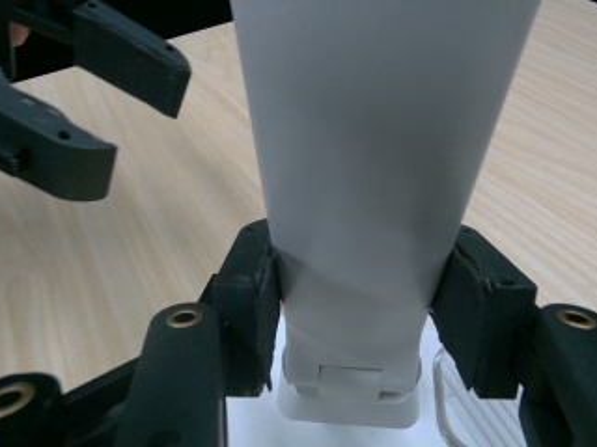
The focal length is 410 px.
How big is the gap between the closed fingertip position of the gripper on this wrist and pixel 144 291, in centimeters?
12.1

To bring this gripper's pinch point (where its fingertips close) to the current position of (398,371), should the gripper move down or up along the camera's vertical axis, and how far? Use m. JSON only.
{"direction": "down", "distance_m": 0.030}

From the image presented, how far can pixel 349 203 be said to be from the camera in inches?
2.66

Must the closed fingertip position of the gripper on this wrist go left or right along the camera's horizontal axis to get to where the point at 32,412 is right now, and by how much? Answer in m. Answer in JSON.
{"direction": "left", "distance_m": 0.049}

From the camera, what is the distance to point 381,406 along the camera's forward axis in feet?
0.382

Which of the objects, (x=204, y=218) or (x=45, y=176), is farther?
(x=204, y=218)

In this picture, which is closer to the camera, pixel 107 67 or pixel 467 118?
pixel 467 118

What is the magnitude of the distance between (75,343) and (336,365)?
13.1 cm

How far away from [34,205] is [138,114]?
0.311ft

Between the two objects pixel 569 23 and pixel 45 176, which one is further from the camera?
pixel 569 23

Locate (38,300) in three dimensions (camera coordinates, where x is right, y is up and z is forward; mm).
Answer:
(-120, -36, 193)

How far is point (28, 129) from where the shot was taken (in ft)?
0.331

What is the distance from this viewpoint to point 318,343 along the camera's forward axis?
9.6 centimetres

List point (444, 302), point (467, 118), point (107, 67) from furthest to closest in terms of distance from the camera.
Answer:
point (107, 67), point (444, 302), point (467, 118)

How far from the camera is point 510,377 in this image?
73 mm

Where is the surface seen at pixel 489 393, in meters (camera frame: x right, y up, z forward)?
(0.036, -0.032, 0.074)

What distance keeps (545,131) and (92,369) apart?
28.4 centimetres

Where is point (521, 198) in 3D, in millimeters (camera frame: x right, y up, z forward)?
(122, 14, 215)

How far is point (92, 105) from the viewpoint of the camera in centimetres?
30.4

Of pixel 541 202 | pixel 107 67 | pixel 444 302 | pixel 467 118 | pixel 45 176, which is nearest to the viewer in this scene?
pixel 467 118

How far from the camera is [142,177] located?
246mm

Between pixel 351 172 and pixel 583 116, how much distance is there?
276mm

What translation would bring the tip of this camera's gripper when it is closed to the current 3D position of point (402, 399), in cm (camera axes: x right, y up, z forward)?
(1.5, -4.4, 0.1)

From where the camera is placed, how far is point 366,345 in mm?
93

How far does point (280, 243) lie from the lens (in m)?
0.081

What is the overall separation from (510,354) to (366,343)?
31mm

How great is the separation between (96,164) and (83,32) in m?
0.066
